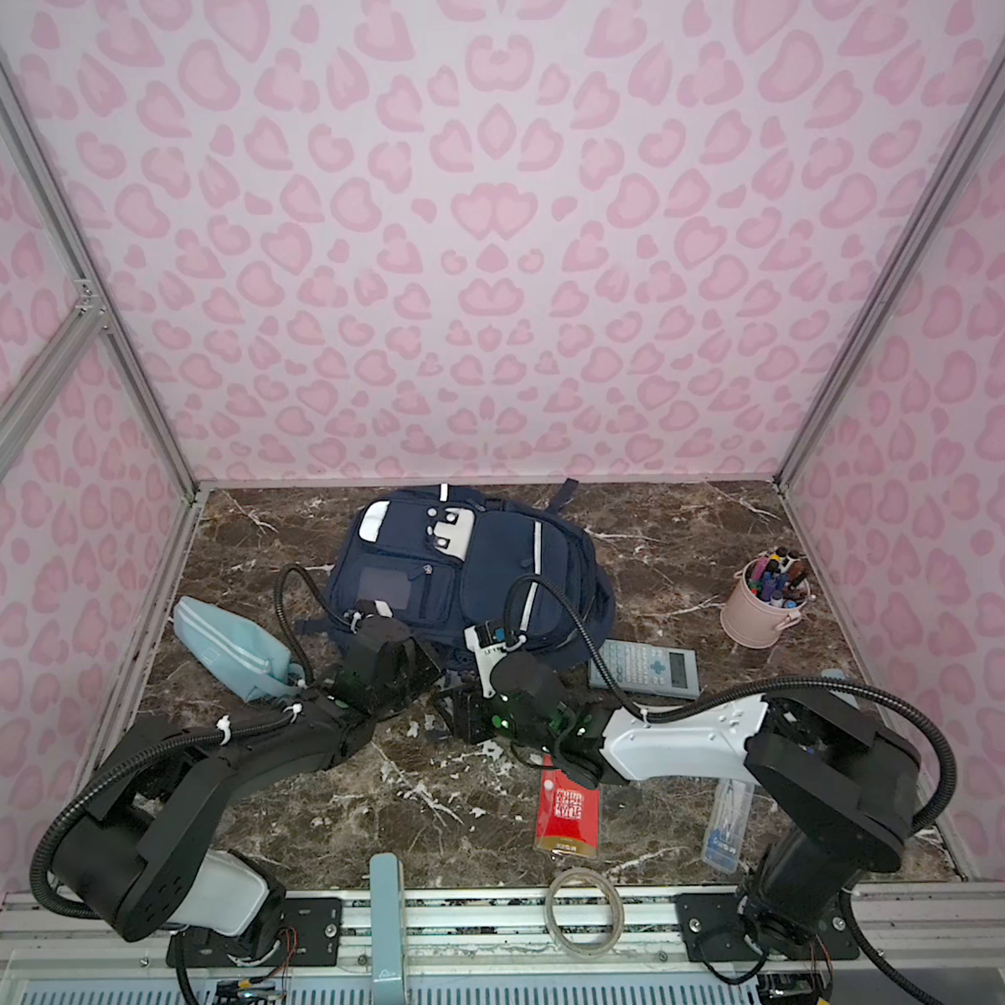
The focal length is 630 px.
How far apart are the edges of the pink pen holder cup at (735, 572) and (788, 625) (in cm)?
10.6
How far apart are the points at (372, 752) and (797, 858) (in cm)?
54.1
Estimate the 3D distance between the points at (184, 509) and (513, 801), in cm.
84.8
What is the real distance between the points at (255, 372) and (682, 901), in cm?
100.7
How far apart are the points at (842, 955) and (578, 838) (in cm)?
31.5
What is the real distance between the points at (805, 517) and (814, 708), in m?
0.854
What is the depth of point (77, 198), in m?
0.863
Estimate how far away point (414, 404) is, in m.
1.133
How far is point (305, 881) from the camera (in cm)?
79.0
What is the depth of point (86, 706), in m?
0.952
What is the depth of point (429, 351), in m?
1.052
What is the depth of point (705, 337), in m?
1.034
